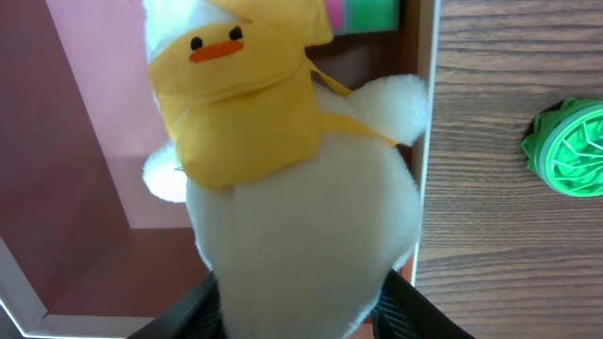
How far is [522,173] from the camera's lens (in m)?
0.189

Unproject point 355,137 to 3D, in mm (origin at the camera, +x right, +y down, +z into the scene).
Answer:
(16, -9, 86)

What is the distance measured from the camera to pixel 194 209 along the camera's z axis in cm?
8.6

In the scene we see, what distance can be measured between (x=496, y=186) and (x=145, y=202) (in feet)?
0.787

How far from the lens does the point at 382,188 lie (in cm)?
8.3

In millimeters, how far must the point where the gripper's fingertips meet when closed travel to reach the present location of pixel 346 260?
24

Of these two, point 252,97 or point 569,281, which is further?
point 569,281

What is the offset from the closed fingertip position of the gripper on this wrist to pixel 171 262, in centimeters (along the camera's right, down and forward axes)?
(-8.4, 2.7, 10.6)

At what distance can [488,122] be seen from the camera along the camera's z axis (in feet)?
0.584

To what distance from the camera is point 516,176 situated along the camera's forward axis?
19.0cm

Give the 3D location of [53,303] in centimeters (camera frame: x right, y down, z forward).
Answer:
(-13.4, 7.4, 16.5)

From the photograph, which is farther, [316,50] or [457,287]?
[457,287]

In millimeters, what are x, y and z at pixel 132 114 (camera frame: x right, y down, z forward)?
(-107, -35, 195)

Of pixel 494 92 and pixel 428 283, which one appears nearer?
pixel 494 92

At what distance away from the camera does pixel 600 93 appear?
0.166 metres

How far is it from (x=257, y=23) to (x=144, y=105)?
0.133m

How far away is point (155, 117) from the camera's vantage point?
0.194 meters

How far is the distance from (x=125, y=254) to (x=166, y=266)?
0.034 meters

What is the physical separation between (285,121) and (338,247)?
0.036 metres

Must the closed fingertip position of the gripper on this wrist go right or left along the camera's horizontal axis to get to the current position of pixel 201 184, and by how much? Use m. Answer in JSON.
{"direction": "left", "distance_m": 0.027}

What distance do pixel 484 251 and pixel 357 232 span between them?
18.4cm

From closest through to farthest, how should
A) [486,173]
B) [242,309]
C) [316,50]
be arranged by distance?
[242,309] → [316,50] → [486,173]

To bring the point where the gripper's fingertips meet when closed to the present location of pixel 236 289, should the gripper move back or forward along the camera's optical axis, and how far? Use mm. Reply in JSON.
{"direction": "back", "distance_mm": 17}

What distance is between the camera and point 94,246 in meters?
0.197

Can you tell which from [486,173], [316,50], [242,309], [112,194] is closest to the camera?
[242,309]

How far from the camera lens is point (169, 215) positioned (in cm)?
22.5

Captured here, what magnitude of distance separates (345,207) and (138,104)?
16.7 centimetres
